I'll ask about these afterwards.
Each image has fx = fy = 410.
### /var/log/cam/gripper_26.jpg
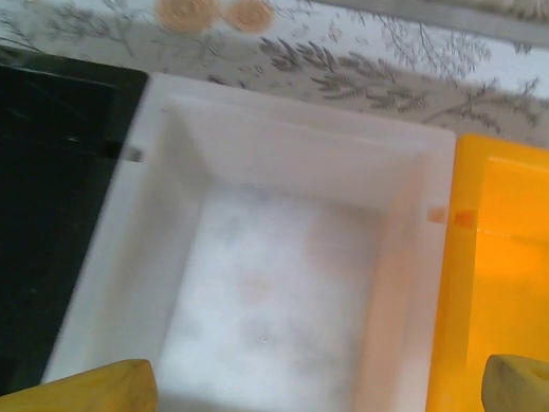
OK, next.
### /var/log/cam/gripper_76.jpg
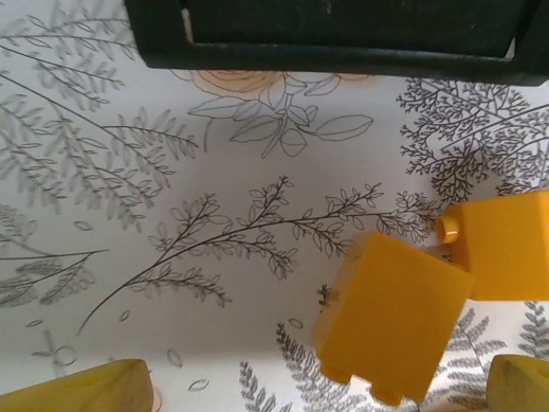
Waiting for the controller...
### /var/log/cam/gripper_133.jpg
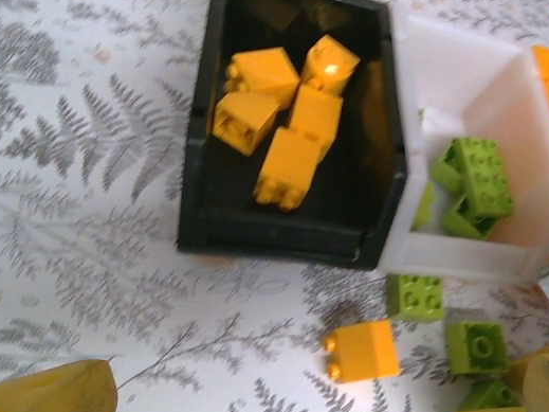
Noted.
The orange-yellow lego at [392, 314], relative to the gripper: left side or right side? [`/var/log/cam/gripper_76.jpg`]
right
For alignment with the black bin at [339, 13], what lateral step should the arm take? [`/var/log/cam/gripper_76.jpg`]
right: 5mm
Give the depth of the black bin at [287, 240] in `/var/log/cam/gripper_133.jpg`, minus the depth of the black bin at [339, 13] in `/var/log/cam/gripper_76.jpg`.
131mm
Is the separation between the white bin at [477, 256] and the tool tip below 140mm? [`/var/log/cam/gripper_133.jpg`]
no
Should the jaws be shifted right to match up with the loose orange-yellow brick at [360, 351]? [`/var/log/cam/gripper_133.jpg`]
yes
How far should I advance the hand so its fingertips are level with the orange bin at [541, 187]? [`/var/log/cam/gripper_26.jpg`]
approximately 88mm
